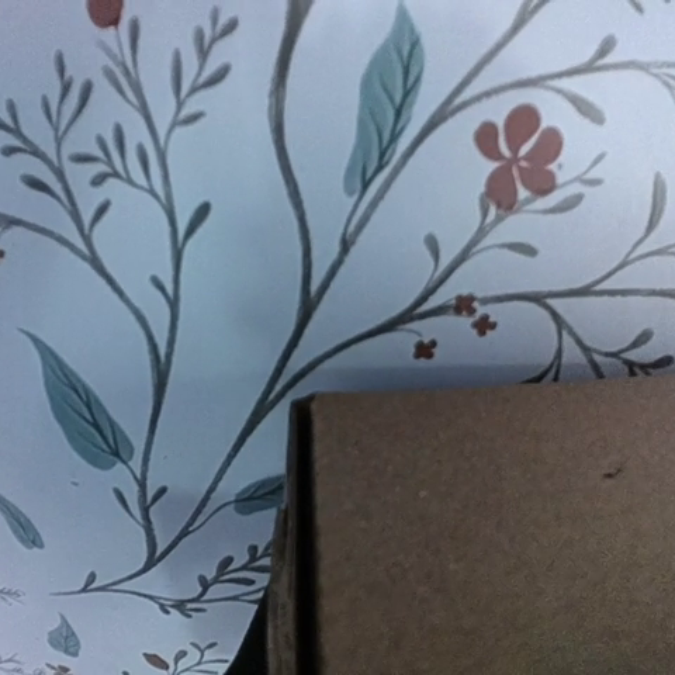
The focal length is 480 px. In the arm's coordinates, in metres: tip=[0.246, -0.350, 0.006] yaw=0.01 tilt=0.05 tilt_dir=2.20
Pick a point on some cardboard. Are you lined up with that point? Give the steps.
Cardboard: at (547, 528)
Going straight down, the gripper lands at: (313, 560)
Offset right in the picture ≈ 0.026 m
Offset up in the picture ≈ 0.048 m
Picture right, in the arm's axes = (cos(yaw), sin(yaw)) = (cos(0.01), sin(0.01)) = (1.000, 0.010)
Picture up, in the arm's axes = (-sin(yaw), cos(yaw)) = (-0.010, 1.000)
Move = offset right × picture right + offset up × picture up = 0.026 × (1.000, 0.010) + 0.048 × (-0.010, 1.000) = (0.026, 0.048) m
Goal = tip + move = (0.246, -0.350) + (0.026, 0.048) = (0.272, -0.302) m
Distance to move = √(0.026² + 0.048²) = 0.055 m
Lined up (within 0.02 m)? 0.055 ≥ 0.02, so no
